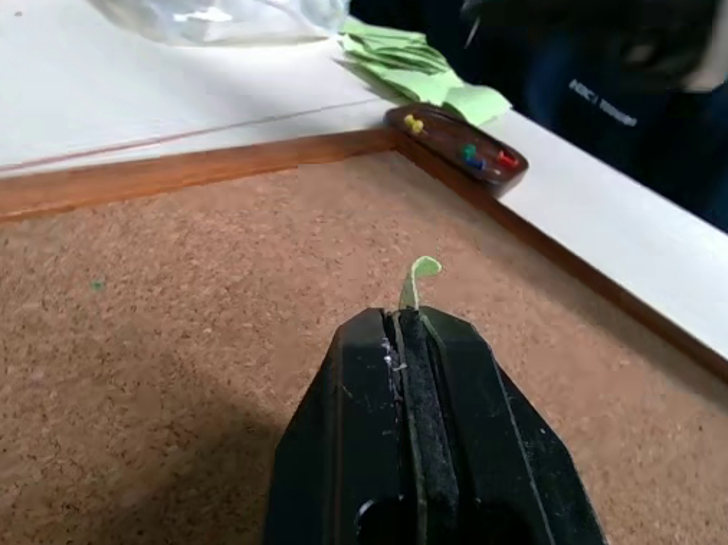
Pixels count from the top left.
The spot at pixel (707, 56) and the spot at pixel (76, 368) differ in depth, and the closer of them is the spot at pixel (76, 368).
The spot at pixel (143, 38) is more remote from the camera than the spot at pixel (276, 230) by 13 centimetres.
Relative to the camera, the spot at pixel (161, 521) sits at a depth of 11 centimetres.
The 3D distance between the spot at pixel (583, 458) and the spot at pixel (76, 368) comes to 14 centimetres.
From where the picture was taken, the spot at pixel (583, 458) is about 17 centimetres away.
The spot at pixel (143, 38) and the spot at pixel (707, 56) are 29 centimetres apart.
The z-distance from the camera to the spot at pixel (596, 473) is 17 centimetres.
